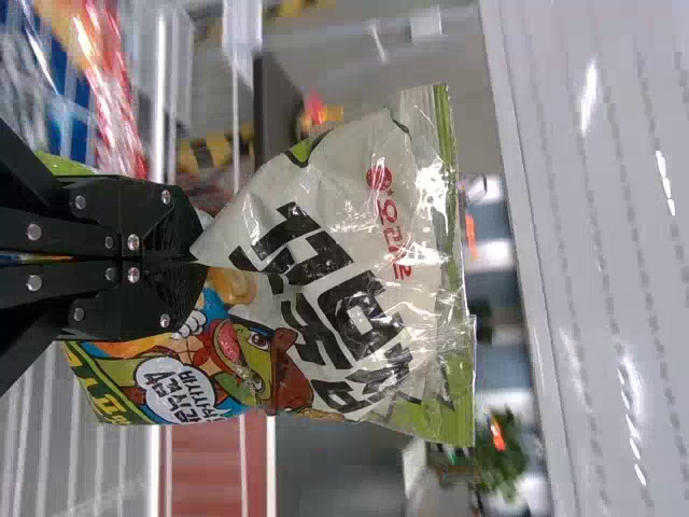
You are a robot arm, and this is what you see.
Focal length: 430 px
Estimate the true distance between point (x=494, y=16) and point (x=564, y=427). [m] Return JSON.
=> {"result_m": 0.326}
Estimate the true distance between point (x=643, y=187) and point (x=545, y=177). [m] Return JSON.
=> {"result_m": 0.064}
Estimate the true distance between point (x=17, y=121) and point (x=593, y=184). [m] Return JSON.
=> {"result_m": 0.473}
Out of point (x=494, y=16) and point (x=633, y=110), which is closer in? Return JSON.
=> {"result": "point (x=633, y=110)"}
